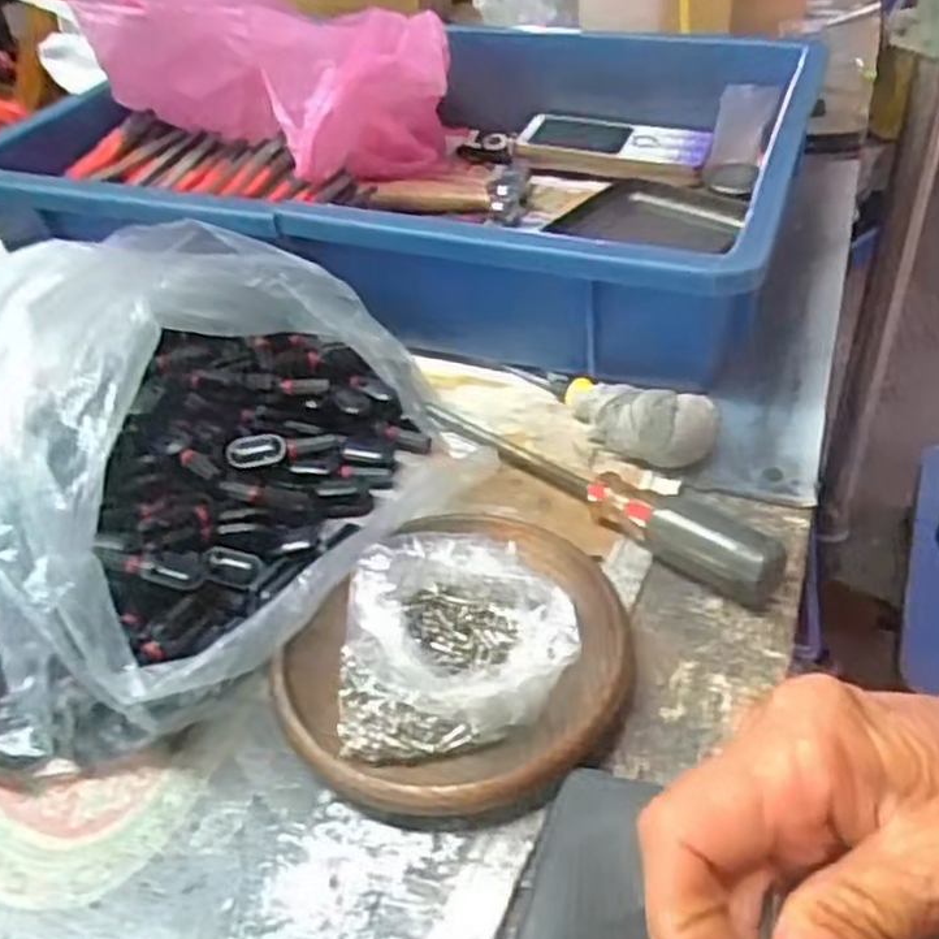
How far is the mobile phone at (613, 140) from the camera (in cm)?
60.9
